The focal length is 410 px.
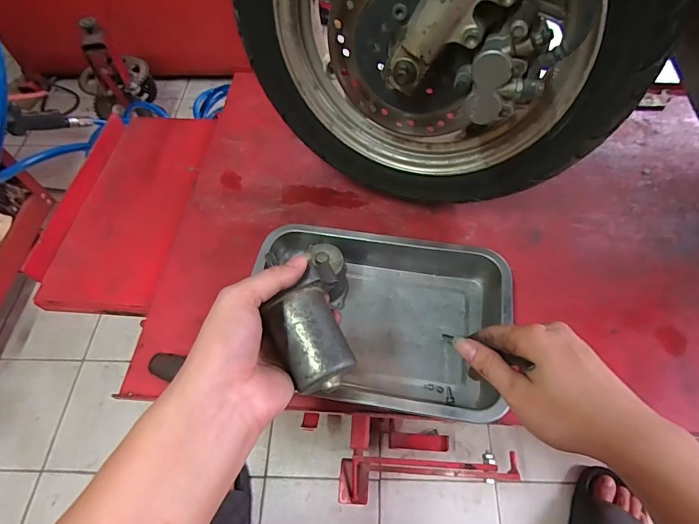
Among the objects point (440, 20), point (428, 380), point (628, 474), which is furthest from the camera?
point (428, 380)

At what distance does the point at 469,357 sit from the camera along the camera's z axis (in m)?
0.332

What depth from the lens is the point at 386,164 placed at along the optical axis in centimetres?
54.6

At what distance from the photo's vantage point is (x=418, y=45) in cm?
35.4

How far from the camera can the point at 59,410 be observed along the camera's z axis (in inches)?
32.12

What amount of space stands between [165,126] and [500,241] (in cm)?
57.9

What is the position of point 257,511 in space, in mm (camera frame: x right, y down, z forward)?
(-156, 424, 703)

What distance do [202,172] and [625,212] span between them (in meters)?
0.631

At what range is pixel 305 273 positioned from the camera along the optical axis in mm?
313

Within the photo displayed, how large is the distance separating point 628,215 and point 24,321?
116.6cm

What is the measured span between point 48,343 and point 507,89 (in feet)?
3.192

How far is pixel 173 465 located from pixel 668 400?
1.658 feet

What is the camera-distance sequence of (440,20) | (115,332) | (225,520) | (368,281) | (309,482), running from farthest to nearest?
(115,332), (309,482), (225,520), (368,281), (440,20)

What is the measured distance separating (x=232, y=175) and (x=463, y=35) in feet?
1.337

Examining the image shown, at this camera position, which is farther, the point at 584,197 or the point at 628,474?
the point at 584,197

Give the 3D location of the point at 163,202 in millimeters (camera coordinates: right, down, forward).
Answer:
(-272, -88, 610)

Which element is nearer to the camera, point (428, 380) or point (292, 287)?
point (292, 287)

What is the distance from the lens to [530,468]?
2.318ft

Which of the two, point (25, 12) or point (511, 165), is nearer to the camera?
point (511, 165)

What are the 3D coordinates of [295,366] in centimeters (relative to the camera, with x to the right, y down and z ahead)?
(-3.9, 7.6, 30.0)

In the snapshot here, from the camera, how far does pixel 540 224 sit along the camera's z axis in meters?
0.579

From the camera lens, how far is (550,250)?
21.95 inches

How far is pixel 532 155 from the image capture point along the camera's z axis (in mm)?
461
